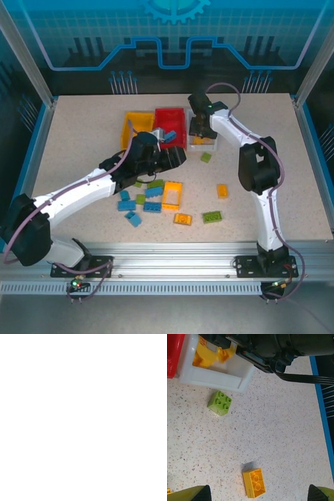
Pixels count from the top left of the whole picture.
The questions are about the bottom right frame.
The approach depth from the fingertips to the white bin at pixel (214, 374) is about 22.0 centimeters.
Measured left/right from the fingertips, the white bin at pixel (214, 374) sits 7.3 centimeters to the left.
